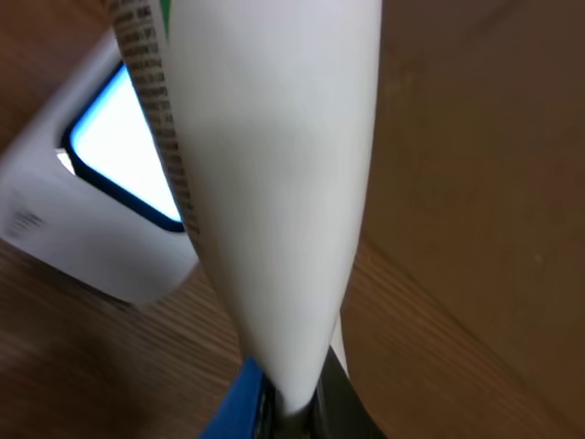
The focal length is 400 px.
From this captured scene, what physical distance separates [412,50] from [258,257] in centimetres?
21.6

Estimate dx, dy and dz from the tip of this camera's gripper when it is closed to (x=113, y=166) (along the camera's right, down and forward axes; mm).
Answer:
(-82, -59, 86)

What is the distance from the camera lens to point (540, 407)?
46.6 cm

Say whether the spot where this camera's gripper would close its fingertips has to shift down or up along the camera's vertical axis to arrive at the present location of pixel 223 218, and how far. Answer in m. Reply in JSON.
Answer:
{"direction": "up", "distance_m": 0.035}

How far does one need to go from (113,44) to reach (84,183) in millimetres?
69

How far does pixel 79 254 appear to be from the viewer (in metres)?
0.204

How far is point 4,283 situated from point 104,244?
0.192 ft

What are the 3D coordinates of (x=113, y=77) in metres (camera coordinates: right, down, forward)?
(-0.084, -0.067, 0.184)

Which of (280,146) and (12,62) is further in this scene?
(12,62)

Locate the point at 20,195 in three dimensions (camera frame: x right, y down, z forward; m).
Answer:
(-0.123, -0.011, 0.177)

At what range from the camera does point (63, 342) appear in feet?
0.676

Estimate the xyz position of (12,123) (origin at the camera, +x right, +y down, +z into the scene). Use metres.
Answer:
(-0.159, -0.054, 0.222)

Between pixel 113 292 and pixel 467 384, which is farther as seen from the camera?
pixel 467 384

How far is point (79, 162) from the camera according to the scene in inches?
6.84

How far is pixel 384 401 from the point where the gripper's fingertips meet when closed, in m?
0.270

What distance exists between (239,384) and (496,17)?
230 millimetres

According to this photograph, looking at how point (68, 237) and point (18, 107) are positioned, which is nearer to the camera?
point (68, 237)

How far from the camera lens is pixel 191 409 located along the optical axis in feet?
0.768

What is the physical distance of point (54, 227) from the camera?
0.189 m

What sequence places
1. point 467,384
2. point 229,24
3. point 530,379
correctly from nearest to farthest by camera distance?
point 229,24, point 467,384, point 530,379

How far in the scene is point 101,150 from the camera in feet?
0.586

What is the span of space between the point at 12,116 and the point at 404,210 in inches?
11.36

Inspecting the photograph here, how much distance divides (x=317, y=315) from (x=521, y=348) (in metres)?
0.465

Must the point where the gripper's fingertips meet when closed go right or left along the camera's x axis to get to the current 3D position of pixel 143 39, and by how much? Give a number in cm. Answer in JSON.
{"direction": "left", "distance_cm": 2.5}

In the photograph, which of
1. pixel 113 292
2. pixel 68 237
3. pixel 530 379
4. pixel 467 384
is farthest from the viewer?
pixel 530 379

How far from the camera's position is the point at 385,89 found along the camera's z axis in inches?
10.44

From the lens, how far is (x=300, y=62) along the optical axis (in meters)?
0.065
